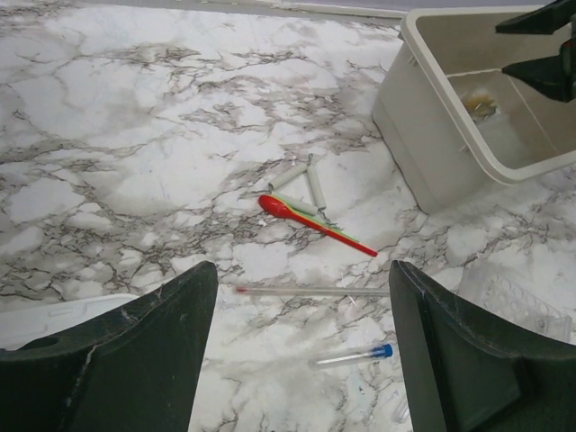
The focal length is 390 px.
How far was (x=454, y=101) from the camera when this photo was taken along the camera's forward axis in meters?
0.36

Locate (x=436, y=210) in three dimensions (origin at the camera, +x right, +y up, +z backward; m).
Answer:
(0.181, 0.007, -0.461)

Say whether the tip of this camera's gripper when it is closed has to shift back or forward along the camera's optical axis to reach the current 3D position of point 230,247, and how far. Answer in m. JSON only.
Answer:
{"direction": "forward", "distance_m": 0.253}

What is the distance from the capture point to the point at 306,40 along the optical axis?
0.55 m

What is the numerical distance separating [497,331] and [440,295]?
0.086 ft

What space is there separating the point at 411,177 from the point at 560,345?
42.3 cm

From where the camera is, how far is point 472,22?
44.5 centimetres

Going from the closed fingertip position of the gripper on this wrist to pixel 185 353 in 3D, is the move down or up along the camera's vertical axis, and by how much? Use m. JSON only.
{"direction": "down", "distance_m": 0.019}

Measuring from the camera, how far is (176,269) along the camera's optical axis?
37.9 cm

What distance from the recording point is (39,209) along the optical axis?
372 mm

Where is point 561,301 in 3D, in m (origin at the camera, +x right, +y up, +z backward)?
(0.365, -0.114, -0.483)

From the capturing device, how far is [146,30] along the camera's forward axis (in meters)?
0.48

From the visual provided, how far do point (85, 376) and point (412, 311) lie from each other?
83 mm

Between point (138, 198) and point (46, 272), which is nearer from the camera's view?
point (46, 272)

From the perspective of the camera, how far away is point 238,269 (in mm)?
394

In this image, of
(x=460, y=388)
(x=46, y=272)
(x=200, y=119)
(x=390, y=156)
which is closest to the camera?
(x=460, y=388)

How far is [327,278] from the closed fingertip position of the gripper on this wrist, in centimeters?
27.2

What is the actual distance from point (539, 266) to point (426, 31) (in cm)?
34.2

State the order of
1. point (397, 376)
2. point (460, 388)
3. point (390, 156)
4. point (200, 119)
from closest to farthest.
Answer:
point (460, 388) < point (397, 376) < point (200, 119) < point (390, 156)

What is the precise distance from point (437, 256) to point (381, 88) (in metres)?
0.22

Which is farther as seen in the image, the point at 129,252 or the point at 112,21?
the point at 112,21

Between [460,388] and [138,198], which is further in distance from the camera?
[138,198]

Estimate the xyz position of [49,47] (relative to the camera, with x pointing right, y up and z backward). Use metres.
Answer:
(-0.254, 0.181, -0.441)

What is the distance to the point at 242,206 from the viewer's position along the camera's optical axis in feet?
1.39

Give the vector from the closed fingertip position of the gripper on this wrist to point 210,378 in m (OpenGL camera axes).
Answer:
(-0.075, -0.123, -0.200)

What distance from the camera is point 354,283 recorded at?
42.0cm

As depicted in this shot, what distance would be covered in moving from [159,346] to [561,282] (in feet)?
1.88
